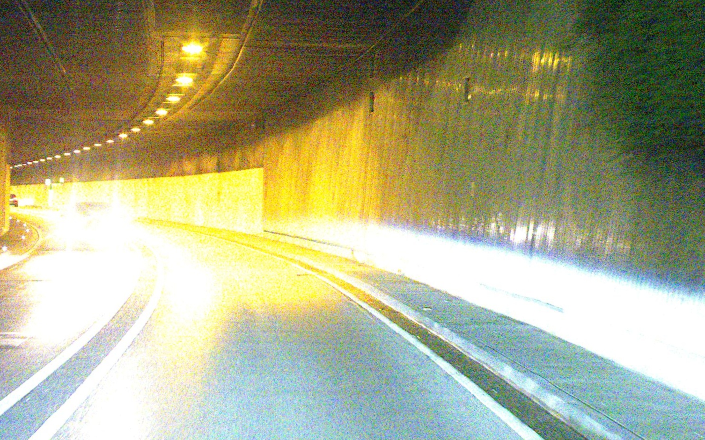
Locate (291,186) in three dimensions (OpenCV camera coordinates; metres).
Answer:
(-2.14, -1.16, 55.95)

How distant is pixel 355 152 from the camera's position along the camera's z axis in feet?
132

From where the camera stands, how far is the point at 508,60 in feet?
68.0

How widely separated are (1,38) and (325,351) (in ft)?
63.3

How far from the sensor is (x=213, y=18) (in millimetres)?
30101

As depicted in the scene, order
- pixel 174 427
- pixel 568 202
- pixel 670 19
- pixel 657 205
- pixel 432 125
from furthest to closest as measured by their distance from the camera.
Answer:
pixel 432 125 → pixel 568 202 → pixel 657 205 → pixel 174 427 → pixel 670 19

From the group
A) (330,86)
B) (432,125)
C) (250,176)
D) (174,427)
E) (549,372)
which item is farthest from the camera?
(250,176)

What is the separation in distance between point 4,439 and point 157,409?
72.2 inches

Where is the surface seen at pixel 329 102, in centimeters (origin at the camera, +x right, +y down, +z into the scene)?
(-67, -340, 4648)

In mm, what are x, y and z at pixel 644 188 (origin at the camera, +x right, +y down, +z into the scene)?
(2396, -254, 13183)

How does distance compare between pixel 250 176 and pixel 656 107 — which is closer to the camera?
pixel 656 107

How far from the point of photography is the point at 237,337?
1842 centimetres

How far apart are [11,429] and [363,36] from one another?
22.1 metres

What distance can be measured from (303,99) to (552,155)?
34.6 meters

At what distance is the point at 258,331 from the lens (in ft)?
63.2

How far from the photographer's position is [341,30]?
3115 cm

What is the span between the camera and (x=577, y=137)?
16.4m

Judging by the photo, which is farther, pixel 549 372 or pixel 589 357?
pixel 589 357

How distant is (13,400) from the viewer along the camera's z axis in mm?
12226

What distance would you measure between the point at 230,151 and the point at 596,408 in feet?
217

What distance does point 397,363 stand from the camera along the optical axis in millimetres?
15816

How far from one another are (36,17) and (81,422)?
67.1 ft
